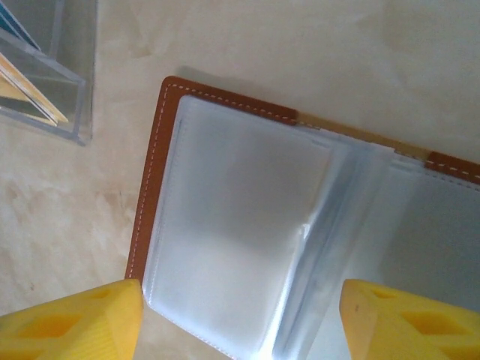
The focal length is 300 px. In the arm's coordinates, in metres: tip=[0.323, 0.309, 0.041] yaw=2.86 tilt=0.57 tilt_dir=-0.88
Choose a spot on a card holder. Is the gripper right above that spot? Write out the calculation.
Card holder: at (268, 211)
Going straight down, the gripper lands at: (266, 270)
Gap right in the picture ≈ 0.001 m
Gap up in the picture ≈ 0.023 m
Picture right, in the arm's axes = (cos(yaw), sin(yaw)) = (cos(2.86), sin(2.86)) = (-0.961, 0.278)
Picture up, in the arm's axes = (-sin(yaw), cos(yaw)) = (-0.278, -0.961)
Move = gap right × picture right + gap up × picture up = 0.001 × (-0.961, 0.278) + 0.023 × (-0.278, -0.961) = (-0.007, -0.022) m
Target = tip + move = (0.323, 0.309) + (-0.007, -0.022) = (0.316, 0.287) m
Distance to move = √((-0.007)² + (-0.022)²) = 0.023 m
Lined up (within 0.02 m)? 0.023 ≥ 0.02, so no
